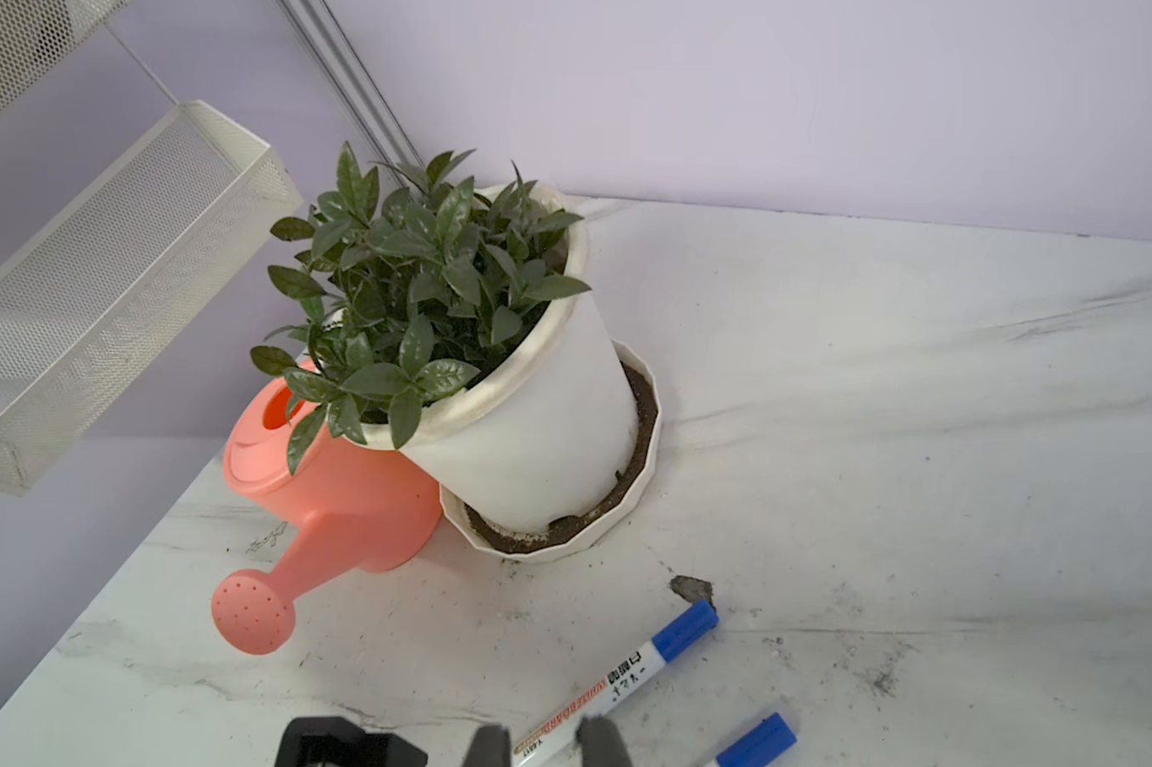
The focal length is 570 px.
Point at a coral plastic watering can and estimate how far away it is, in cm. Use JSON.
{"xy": [360, 502], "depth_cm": 36.0}
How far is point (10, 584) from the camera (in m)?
0.559
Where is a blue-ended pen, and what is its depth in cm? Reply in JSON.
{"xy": [546, 742], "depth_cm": 28.6}
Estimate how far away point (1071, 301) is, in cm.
29.5
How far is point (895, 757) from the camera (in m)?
0.234
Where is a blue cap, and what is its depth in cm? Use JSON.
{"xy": [698, 618], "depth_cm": 28.6}
